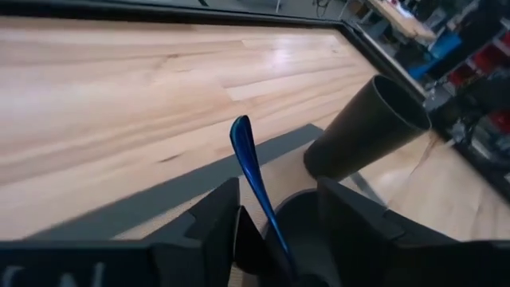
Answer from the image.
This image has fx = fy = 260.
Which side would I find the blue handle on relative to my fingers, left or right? I'd say left.
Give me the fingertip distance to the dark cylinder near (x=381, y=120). About 17 cm straight-line.
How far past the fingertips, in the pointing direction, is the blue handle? Looks like 3 cm.
